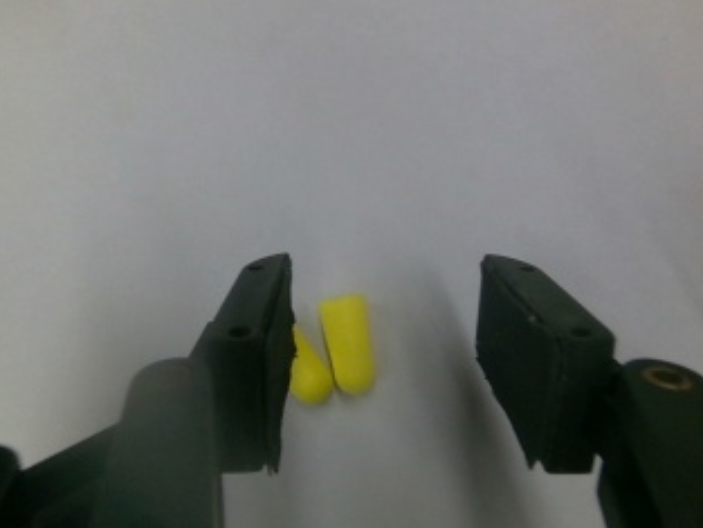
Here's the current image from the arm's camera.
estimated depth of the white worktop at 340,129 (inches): 6.0
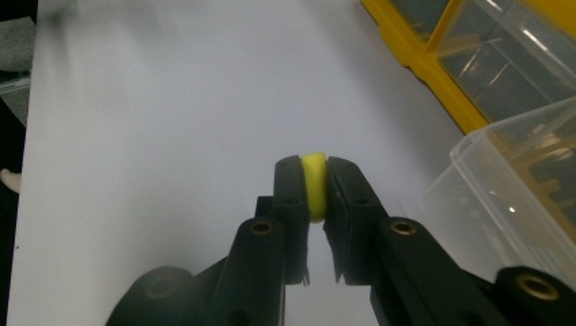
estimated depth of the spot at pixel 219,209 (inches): 8.8
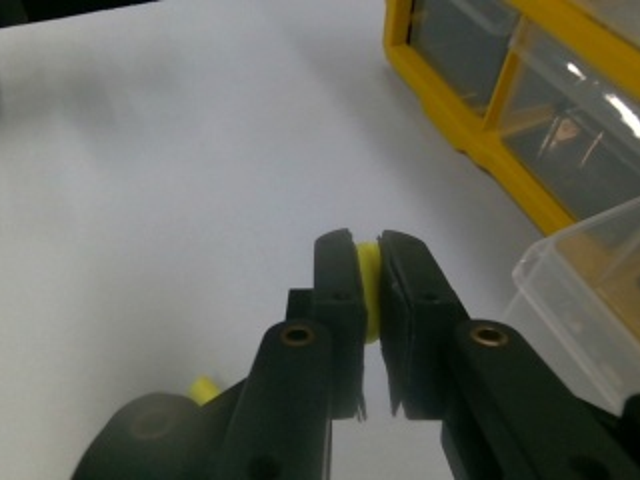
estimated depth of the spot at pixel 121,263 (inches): 10.7
